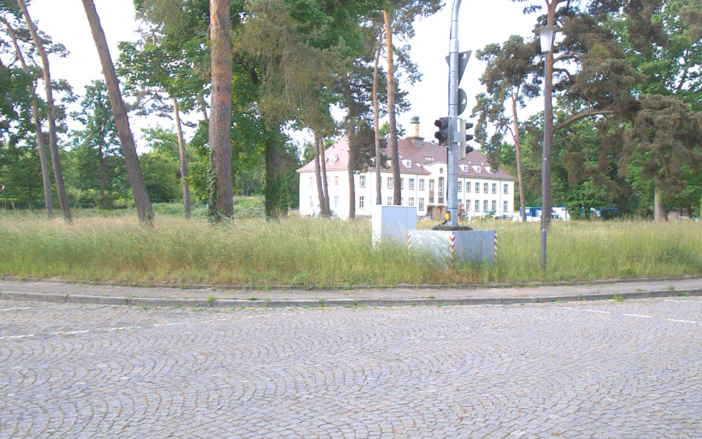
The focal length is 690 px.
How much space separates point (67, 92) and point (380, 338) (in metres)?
46.6

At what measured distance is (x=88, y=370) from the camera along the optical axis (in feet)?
22.3

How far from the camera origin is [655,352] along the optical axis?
7.74m

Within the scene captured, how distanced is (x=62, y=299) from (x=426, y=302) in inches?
258

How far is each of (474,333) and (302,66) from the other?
10578 millimetres

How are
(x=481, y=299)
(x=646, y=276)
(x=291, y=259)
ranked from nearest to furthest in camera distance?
(x=481, y=299), (x=291, y=259), (x=646, y=276)

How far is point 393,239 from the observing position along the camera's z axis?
15.1 meters

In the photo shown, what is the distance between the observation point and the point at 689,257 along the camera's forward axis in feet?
57.1

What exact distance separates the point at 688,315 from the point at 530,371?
541cm

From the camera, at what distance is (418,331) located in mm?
9193

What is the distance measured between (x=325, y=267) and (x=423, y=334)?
17.8ft

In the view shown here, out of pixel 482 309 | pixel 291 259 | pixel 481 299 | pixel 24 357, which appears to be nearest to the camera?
pixel 24 357

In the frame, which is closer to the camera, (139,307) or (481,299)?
(139,307)

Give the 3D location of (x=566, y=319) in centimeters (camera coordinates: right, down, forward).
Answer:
(325, 144, 1030)

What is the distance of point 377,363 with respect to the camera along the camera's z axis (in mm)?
7242

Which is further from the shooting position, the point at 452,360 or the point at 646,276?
the point at 646,276

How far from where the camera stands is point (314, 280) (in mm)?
13804

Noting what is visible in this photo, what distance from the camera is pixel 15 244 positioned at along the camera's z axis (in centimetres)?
1554

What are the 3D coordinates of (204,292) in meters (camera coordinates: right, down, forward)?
(-2.82, 1.34, 13.30)

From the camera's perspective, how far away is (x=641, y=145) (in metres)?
24.5

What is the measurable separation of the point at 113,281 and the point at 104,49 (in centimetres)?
1117

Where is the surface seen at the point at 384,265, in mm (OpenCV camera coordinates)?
(723, 937, 14598)

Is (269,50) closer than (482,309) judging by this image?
No
